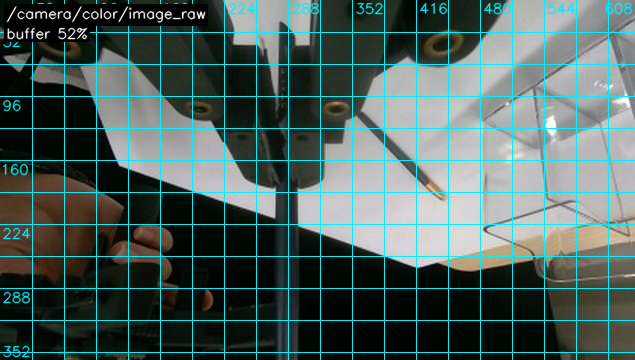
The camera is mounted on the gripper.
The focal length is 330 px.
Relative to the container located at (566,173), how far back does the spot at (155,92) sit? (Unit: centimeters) 13.6
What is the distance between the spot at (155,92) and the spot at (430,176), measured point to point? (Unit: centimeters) 26.5
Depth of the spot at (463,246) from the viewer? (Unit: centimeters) 43.7
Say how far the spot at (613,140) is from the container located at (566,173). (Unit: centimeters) 2.2
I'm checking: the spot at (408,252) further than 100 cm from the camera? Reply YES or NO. NO
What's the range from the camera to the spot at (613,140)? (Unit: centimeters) 14.2
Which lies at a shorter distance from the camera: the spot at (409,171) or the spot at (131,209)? spot at (131,209)
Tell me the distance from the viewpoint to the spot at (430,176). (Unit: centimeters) 30.9
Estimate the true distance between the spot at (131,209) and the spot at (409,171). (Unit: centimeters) 23.7
